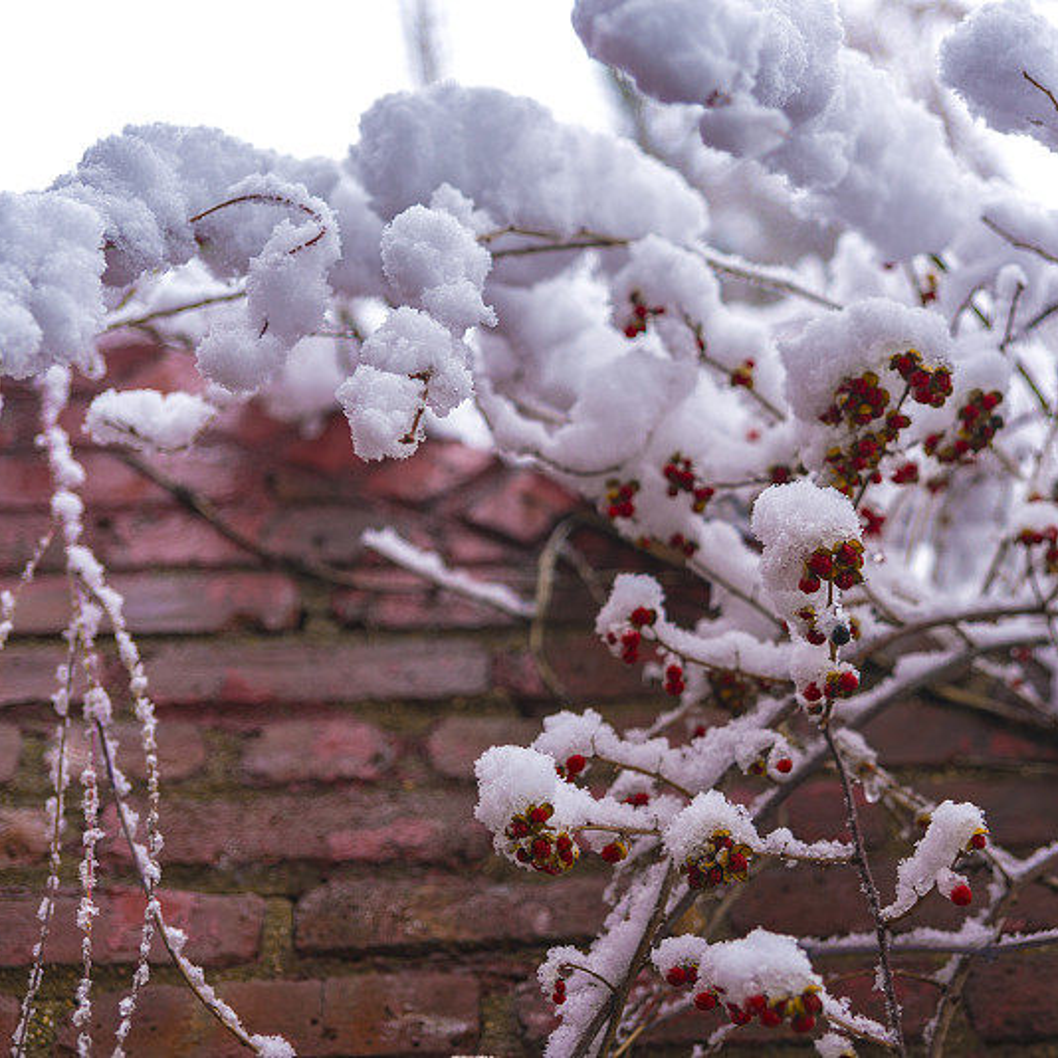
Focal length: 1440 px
The berry cluster at (x=872, y=411) width?
Approx. 1.3 inches.
longest dimension the snow on berries at (x=805, y=543)
Approx. 2.0 inches.
Let me know the length of the berry cluster at (x=872, y=411).
Approx. 2.5 inches.
